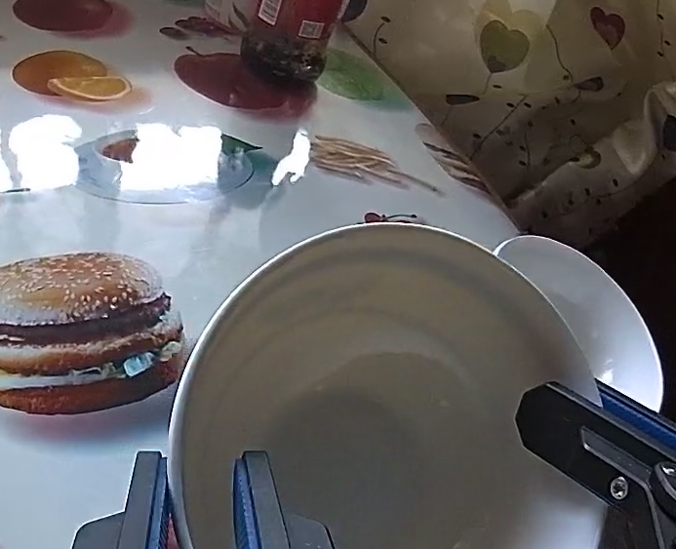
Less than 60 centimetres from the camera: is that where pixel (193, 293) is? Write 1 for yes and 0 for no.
1
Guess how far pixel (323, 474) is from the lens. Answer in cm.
15 centimetres
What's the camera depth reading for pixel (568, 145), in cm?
61 centimetres
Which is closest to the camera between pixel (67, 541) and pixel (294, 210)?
pixel (67, 541)
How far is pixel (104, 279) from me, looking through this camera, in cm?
25 centimetres
